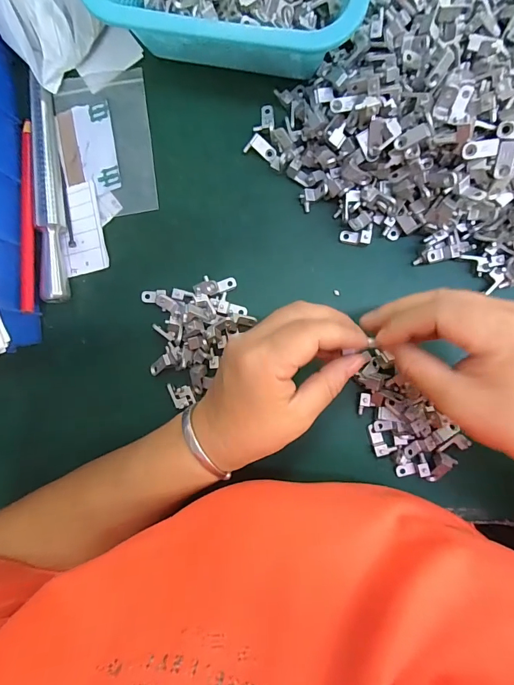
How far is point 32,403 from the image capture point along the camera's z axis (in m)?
0.322

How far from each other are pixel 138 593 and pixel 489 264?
12.10 inches

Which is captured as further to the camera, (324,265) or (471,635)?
(324,265)

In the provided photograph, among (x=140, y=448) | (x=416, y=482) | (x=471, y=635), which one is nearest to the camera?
(x=471, y=635)

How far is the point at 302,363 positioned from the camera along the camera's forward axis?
0.684ft

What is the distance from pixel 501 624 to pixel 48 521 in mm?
247

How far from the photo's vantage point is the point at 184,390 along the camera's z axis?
303 millimetres

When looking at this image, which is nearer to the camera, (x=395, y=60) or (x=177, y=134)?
(x=395, y=60)

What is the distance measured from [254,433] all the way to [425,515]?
0.443 feet

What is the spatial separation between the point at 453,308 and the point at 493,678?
0.163m

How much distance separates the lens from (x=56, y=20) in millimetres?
283

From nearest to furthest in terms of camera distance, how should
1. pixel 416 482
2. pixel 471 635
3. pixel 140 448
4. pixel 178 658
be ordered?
pixel 178 658 < pixel 471 635 < pixel 140 448 < pixel 416 482

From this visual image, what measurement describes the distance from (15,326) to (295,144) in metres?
0.273

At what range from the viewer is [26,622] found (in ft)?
0.471

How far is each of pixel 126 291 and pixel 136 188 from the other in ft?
0.286

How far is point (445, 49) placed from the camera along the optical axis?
246 mm

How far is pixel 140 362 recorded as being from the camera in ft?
1.033

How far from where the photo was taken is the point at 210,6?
25.5 centimetres

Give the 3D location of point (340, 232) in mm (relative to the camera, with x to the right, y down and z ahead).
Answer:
(68, -89, 302)

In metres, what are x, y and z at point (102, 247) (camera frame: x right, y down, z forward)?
(-0.132, -0.081, 0.318)

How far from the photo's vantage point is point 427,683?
0.154m

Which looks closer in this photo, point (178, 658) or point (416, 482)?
point (178, 658)

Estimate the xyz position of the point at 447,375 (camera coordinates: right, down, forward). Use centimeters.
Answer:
(10.5, 1.8, 20.6)
